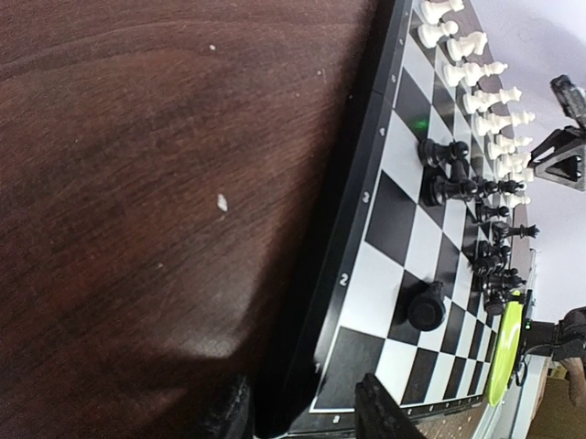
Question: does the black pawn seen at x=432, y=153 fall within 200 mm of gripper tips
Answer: Yes.

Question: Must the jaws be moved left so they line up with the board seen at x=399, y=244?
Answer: No.

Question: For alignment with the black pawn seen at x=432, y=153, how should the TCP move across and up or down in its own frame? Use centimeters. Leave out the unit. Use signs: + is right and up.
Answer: [6.4, 6.3]

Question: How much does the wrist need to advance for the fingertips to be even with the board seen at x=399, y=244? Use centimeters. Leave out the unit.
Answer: 4.9

